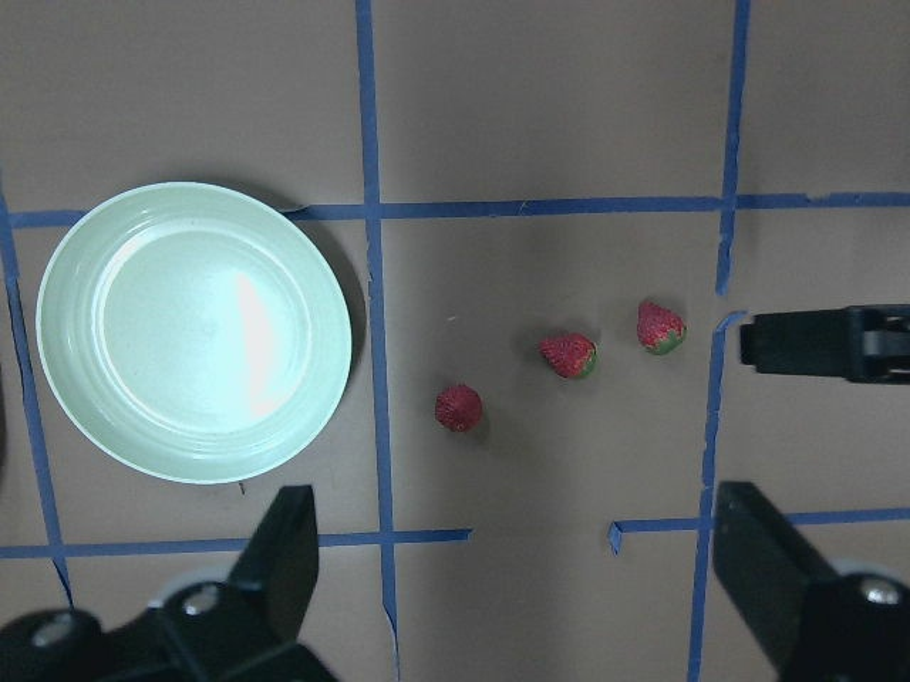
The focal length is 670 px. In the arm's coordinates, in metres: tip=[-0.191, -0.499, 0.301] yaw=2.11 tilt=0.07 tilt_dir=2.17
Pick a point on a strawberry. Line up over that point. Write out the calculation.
Strawberry: pixel (570, 354)
Going straight down, the gripper lands at: (462, 307)
Error right in the image ≈ 0.069 m
Error up in the image ≈ -0.029 m
Image right, in the arm's axes = (cos(yaw), sin(yaw)) = (cos(2.11), sin(2.11)) = (-0.513, 0.858)
Image up, in the arm's axes = (-sin(yaw), cos(yaw)) = (-0.858, -0.513)
Move = error right * image right + error up * image up = 0.069 * (-0.513, 0.858) + (-0.029) * (-0.858, -0.513) = (-0.011, 0.074) m
Goal = tip + move = (-0.191, -0.499) + (-0.011, 0.074) = (-0.202, -0.425) m
Length of the move = sqrt((-0.011)^2 + 0.074^2) = 0.075 m
Already lined up (within 0.02 m)? 0.075 >= 0.02, so no
